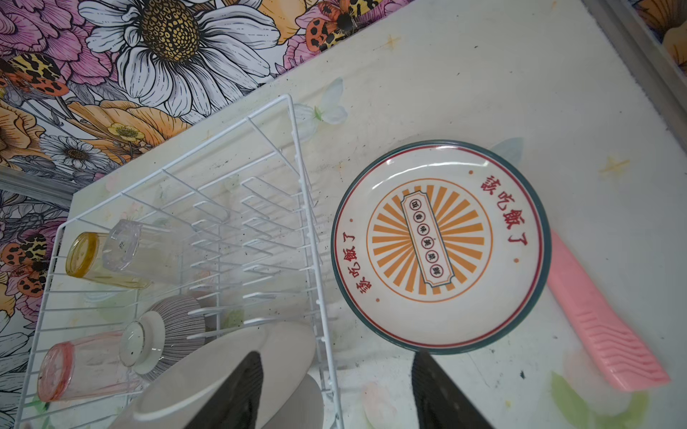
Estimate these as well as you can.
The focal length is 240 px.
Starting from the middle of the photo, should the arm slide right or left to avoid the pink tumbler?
right
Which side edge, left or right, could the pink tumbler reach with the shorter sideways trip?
left
